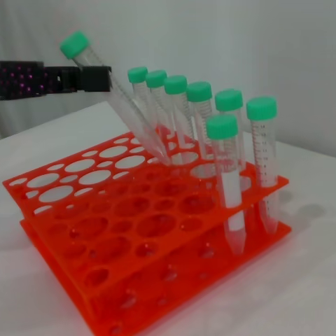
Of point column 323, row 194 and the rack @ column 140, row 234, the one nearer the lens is the rack @ column 140, row 234.
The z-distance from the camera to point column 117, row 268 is 262 mm.
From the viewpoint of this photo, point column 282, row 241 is 338 mm away.
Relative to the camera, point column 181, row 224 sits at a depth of 293 mm.
